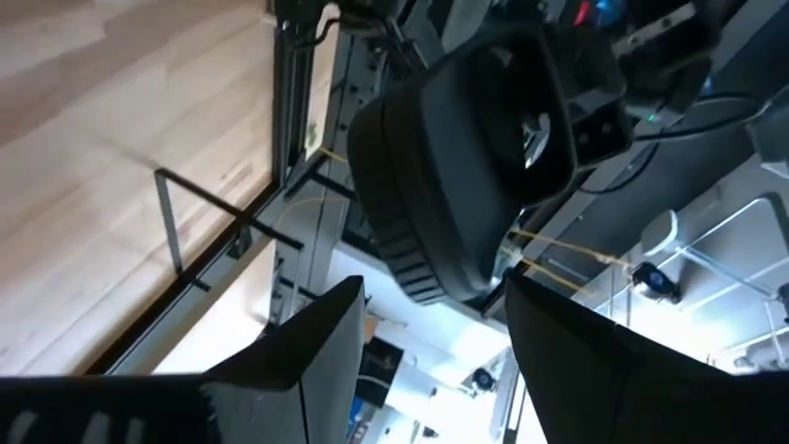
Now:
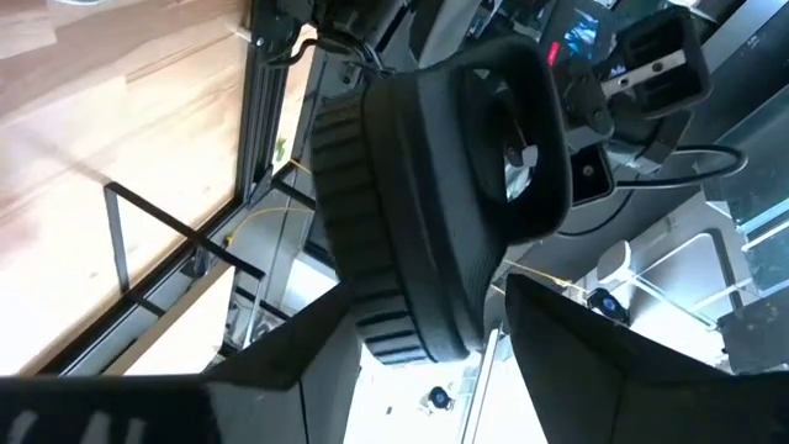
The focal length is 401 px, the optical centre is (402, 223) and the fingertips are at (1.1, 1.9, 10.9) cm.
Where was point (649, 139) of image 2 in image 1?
[669, 92]
